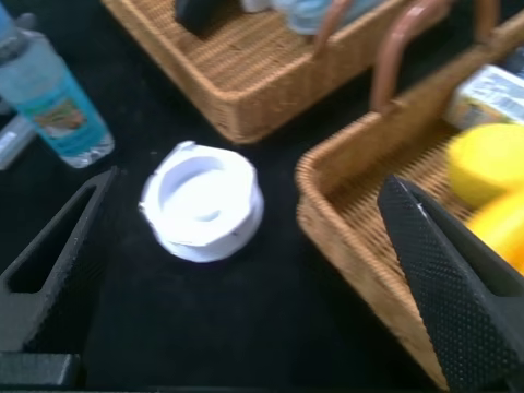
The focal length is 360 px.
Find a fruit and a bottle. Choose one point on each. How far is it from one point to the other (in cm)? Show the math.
Fruit: pixel (502, 154), depth ≈ 24.1 cm
Bottle: pixel (34, 83), depth ≈ 29.5 cm
Difference in the image plane ≈ 35.7 cm
Depth difference = 29.5 - 24.1 = 5.4 cm
Straight-line distance = √(difference in the image plane² + depth difference²) = √(35.7² + 5.4²) = 36.1 cm
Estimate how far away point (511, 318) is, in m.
0.072
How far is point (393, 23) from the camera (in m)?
0.344
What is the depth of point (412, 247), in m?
0.105
